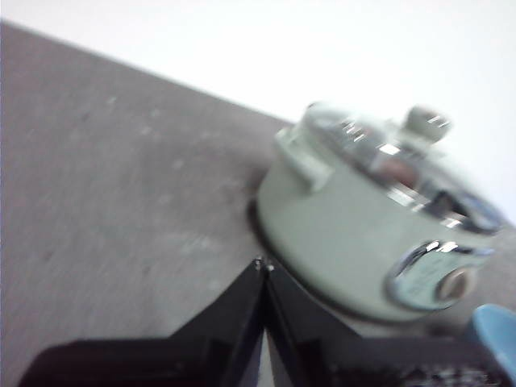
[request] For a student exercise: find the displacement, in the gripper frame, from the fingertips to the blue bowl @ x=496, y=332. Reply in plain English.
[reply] The gripper-frame move from the fingertips to the blue bowl @ x=496, y=332 is 24.9 centimeters to the right, 20.6 centimeters down and 20.2 centimeters forward.
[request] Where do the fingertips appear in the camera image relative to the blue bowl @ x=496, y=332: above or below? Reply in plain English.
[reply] The fingertips appear above the blue bowl @ x=496, y=332 in the camera image.
